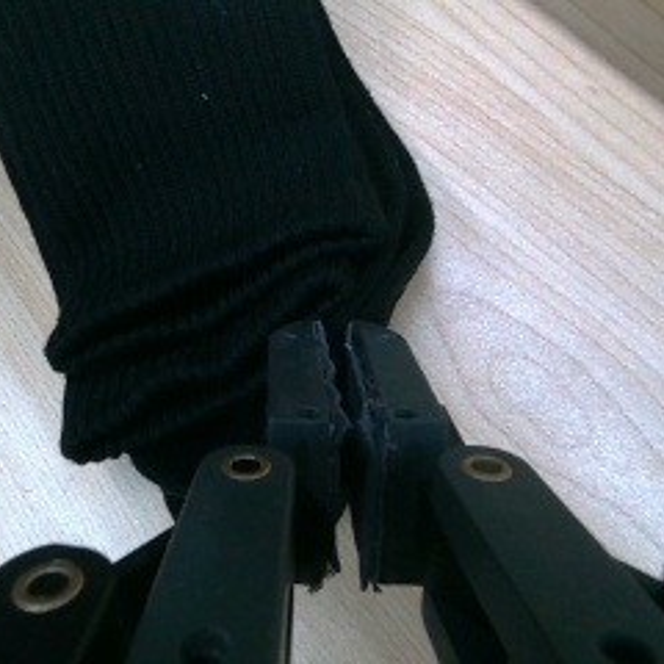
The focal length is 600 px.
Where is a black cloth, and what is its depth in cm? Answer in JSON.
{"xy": [211, 170], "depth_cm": 12.2}
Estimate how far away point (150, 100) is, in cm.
12.1
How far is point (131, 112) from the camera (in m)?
0.121
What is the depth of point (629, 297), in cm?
12.7
